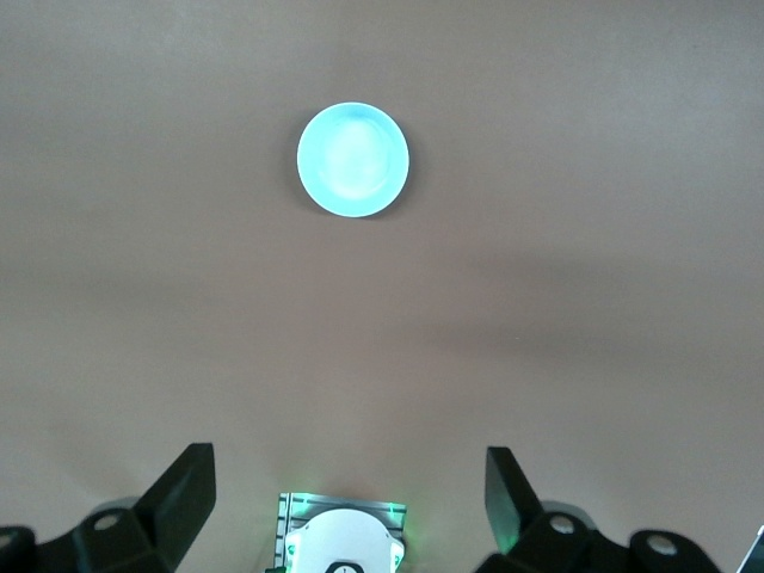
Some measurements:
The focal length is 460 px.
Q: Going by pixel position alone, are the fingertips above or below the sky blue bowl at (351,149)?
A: Below.
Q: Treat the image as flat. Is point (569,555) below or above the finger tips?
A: Below.
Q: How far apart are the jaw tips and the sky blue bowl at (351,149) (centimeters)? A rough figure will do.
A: Roughly 43 cm.
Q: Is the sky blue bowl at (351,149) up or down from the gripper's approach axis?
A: Up.
